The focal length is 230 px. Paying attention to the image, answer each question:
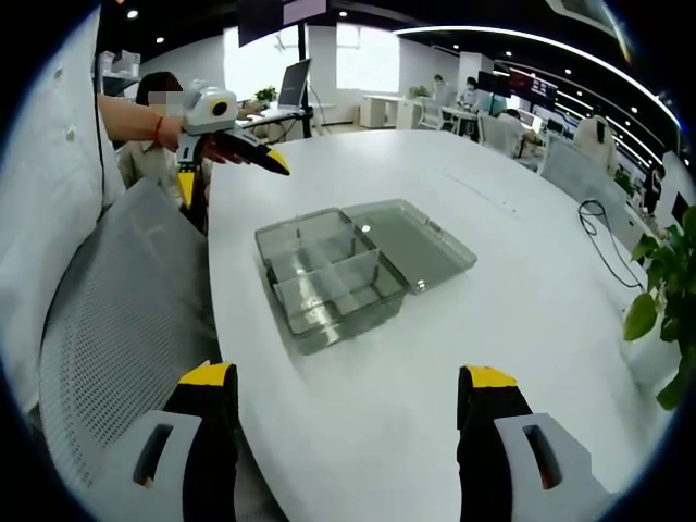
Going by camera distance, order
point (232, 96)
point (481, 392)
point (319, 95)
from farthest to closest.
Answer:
point (319, 95), point (232, 96), point (481, 392)

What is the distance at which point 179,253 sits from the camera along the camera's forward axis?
0.262 meters

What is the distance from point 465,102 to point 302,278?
444.5 centimetres

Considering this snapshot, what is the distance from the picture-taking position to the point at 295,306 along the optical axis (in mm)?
229

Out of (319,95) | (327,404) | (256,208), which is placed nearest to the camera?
(327,404)

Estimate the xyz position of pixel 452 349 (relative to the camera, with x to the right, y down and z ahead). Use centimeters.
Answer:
(10.6, 8.5, 20.6)

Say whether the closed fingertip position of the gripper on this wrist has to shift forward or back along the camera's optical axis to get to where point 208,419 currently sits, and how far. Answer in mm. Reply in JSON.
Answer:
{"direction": "back", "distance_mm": 47}

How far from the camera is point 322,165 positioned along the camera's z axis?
550 millimetres

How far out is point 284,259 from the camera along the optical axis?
25.0 cm

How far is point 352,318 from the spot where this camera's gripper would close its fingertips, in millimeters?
69

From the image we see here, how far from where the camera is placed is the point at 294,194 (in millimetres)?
434

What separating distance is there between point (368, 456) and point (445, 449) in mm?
66

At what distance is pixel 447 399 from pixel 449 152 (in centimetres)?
80.7

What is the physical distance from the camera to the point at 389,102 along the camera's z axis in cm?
381.7

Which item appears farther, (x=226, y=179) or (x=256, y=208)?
(x=226, y=179)

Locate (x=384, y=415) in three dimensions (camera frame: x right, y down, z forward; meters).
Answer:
(0.030, 0.126, 0.163)

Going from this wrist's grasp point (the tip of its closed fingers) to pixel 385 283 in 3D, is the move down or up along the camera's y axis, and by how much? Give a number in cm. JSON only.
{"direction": "up", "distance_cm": 4.3}

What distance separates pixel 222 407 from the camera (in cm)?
9.0

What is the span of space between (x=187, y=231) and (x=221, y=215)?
97 millimetres

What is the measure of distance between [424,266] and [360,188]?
0.259 metres

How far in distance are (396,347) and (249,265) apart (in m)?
0.212

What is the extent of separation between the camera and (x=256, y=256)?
11.95 inches

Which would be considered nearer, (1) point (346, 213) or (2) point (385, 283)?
(2) point (385, 283)

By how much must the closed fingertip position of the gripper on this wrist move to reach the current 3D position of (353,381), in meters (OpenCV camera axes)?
(0.001, 0.041, 0.062)

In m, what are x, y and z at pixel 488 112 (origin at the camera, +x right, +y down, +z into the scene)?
(2.158, -2.368, 2.461)

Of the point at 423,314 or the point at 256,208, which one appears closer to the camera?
the point at 423,314

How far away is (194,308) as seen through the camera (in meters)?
0.240
